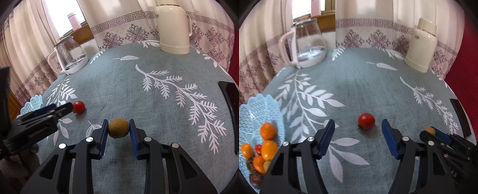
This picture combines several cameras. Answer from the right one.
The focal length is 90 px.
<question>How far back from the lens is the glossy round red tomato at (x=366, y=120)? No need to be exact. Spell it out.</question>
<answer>fourteen centimetres</answer>
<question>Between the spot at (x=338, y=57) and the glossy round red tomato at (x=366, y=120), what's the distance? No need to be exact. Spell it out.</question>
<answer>thirty-one centimetres</answer>
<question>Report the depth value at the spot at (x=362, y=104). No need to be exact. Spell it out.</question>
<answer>nineteen centimetres</answer>
